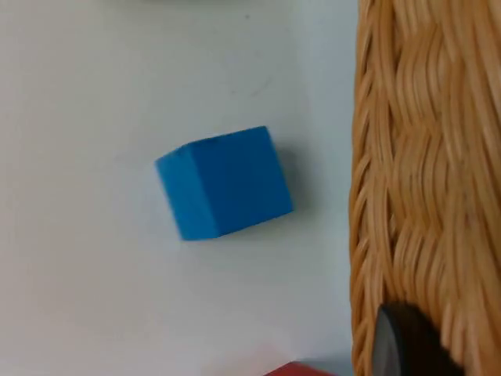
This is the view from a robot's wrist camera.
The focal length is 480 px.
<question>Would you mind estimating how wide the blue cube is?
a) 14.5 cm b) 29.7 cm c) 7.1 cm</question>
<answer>c</answer>
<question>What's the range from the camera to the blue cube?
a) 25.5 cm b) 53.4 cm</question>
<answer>a</answer>
